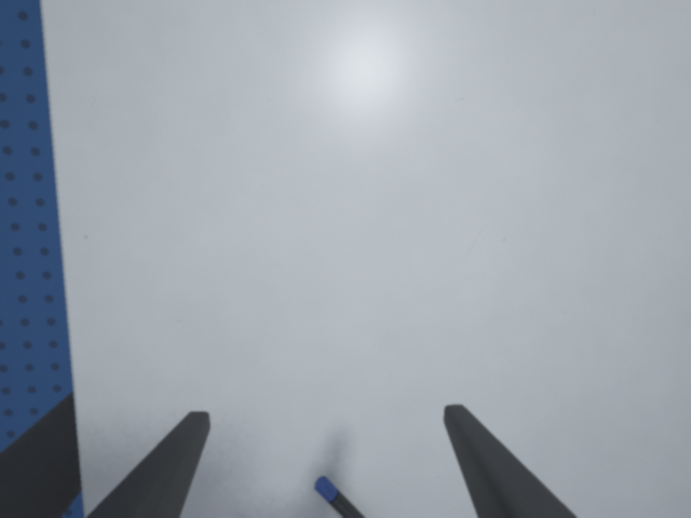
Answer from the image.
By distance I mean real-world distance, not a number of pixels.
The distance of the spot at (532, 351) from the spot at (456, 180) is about 103 millimeters.
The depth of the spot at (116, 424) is 185 millimeters.
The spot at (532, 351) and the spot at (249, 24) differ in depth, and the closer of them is the spot at (249, 24).
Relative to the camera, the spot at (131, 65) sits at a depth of 164 millimeters.
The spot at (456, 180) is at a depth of 191 millimeters.
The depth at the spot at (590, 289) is 210 millimeters.
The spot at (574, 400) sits 219 millimeters from the camera.
